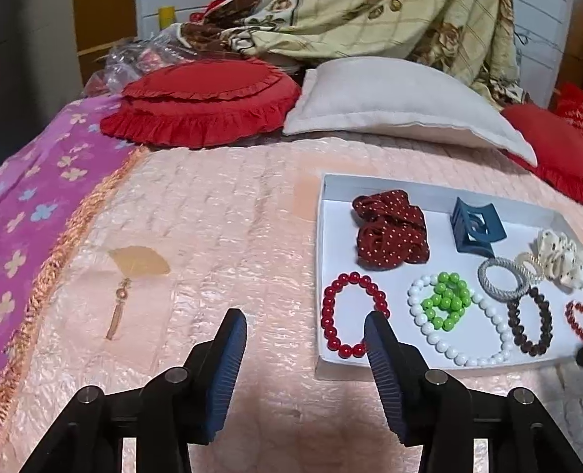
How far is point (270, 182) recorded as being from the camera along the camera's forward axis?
0.355 m

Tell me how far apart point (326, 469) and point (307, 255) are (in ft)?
0.579

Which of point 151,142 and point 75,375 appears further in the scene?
point 151,142

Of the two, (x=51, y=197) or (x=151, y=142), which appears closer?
(x=51, y=197)

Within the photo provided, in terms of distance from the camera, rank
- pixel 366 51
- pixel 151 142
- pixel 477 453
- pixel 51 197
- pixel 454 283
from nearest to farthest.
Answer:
1. pixel 477 453
2. pixel 454 283
3. pixel 51 197
4. pixel 151 142
5. pixel 366 51

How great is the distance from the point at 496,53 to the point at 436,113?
2.449 ft

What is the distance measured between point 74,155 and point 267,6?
765 mm

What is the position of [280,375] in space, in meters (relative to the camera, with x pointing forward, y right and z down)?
(0.189, -0.008, 0.092)

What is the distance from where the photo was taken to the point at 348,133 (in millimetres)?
469

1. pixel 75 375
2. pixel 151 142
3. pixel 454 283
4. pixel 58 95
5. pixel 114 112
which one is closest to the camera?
pixel 75 375

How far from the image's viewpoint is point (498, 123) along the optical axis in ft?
1.290

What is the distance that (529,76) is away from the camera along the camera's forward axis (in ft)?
2.906

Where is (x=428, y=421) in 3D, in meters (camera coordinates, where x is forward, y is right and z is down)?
(0.061, 0.034, 0.046)

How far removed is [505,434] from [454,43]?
3.526 ft

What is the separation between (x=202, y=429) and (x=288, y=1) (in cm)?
107.5

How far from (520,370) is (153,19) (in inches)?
54.47

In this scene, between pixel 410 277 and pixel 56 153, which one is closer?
pixel 410 277

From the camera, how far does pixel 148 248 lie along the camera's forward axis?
27.3 cm

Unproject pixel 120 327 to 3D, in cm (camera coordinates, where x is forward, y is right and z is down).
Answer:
(20.7, -13.5, 6.9)

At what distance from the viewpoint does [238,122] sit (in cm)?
40.6

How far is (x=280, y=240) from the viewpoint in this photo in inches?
11.21

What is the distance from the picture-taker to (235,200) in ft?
1.083

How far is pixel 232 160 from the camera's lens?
15.43 inches
